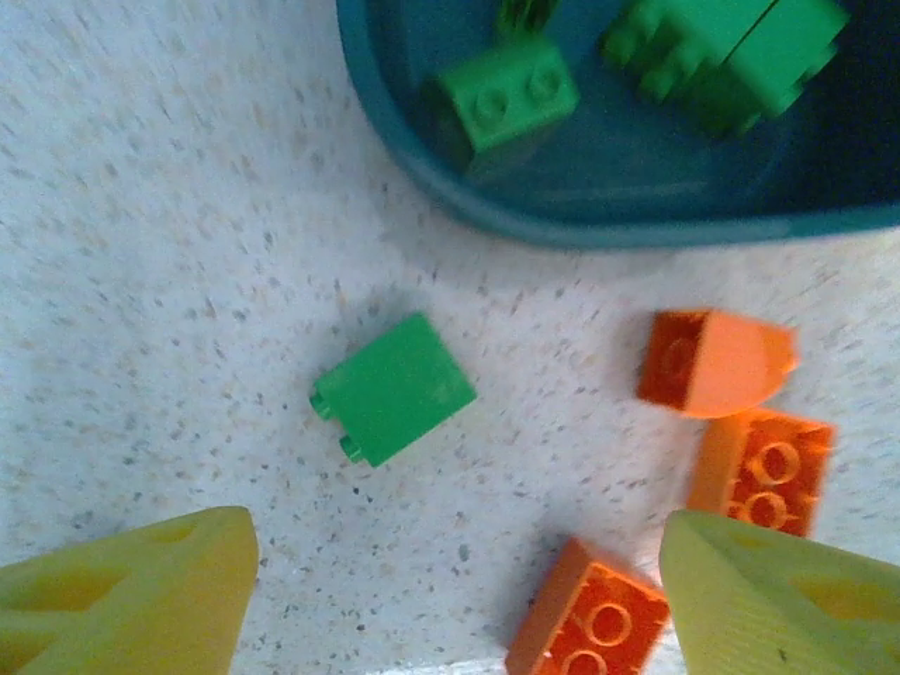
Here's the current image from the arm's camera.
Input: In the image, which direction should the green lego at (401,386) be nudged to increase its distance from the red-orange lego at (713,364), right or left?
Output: Left
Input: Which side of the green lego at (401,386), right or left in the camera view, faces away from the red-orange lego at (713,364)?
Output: Left
